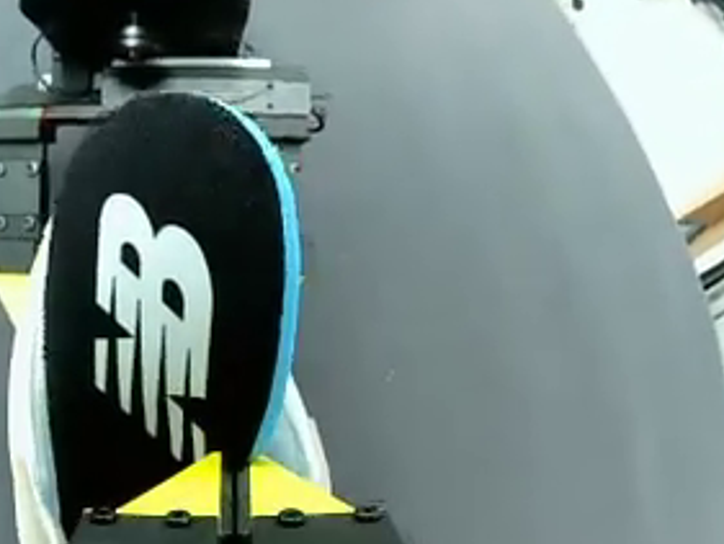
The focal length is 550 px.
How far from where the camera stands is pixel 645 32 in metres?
2.342

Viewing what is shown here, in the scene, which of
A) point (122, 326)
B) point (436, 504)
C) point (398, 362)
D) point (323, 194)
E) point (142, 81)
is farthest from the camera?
point (323, 194)

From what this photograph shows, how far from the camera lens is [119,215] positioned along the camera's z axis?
0.372 ft

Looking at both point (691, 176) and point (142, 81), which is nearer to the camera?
point (142, 81)

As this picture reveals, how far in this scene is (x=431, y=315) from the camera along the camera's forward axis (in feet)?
0.939

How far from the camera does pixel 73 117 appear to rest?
0.175 m

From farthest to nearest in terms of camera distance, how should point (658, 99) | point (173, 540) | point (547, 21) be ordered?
point (658, 99)
point (547, 21)
point (173, 540)

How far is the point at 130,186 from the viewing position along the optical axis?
11.3cm

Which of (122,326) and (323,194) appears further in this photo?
(323,194)

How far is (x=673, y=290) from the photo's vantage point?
14.58 inches

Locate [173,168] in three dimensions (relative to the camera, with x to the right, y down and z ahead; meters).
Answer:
(-0.039, -0.022, 0.109)

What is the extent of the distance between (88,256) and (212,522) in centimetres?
7.0

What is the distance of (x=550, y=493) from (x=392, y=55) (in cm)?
29.6

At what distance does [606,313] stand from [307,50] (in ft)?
0.854

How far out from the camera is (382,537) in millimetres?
81

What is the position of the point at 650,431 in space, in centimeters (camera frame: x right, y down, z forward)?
(19.3, 10.2, 31.0)

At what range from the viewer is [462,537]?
9.58 inches

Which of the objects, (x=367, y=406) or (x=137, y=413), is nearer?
(x=137, y=413)

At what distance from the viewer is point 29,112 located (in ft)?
0.547

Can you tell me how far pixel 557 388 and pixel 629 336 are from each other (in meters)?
0.080

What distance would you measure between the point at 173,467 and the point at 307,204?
0.194 meters

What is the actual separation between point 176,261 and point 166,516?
0.171 ft

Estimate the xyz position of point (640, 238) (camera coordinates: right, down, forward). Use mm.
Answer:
(215, -22, 378)
